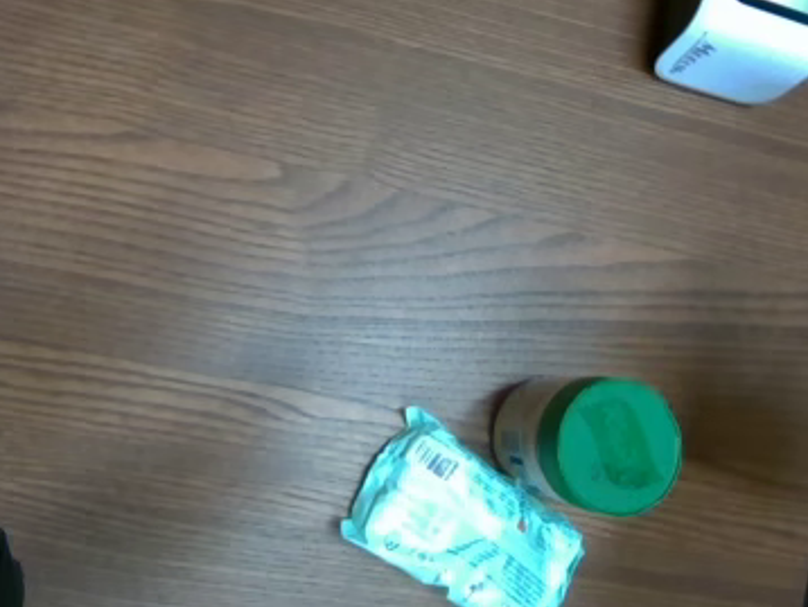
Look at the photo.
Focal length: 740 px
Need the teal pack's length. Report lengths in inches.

approximately 4.8 inches

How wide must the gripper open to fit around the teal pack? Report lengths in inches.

approximately 2.7 inches

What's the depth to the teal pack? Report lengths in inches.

approximately 15.3 inches

